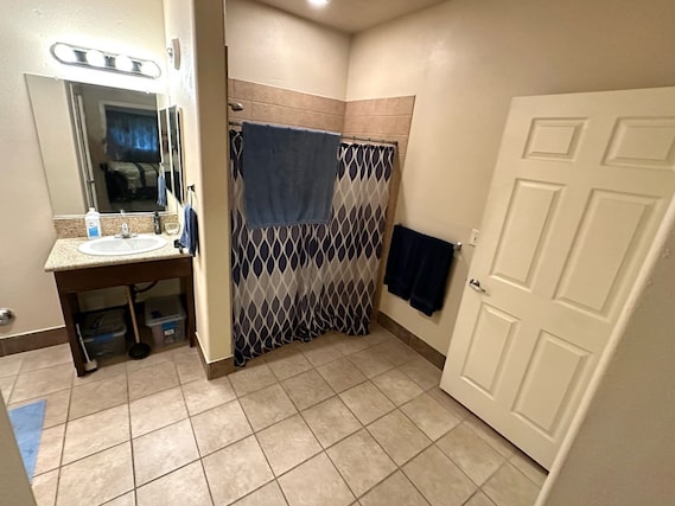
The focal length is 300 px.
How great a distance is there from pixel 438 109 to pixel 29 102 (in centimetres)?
258

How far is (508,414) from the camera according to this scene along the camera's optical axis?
5.92 feet

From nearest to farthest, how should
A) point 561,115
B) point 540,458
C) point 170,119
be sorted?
point 561,115 → point 540,458 → point 170,119

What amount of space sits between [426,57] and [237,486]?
2811 mm

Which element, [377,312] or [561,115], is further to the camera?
[377,312]

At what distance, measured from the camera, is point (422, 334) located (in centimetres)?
248

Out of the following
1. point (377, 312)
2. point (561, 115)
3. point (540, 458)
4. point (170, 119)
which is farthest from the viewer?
point (377, 312)

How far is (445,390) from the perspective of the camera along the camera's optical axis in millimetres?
2128

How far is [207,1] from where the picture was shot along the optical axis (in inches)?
54.0

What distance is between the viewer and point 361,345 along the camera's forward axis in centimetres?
257

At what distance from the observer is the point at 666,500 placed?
0.54 metres

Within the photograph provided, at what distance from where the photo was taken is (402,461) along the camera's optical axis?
5.44ft

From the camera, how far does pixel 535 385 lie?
1678mm

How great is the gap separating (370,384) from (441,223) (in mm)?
1257

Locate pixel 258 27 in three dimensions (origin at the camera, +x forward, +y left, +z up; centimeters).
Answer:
(224, 60, 170)

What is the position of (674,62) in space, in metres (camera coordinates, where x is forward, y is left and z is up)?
(1.27, -1.40, 0.80)

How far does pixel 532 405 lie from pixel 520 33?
6.75ft

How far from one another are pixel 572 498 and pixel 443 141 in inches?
77.5

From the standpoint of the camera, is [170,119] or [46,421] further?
[170,119]

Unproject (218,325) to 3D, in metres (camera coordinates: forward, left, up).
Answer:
(1.96, 0.77, -0.47)

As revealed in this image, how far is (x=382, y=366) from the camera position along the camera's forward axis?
2.35m

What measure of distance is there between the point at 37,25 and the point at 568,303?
3250 millimetres

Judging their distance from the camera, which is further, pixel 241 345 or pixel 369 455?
pixel 241 345
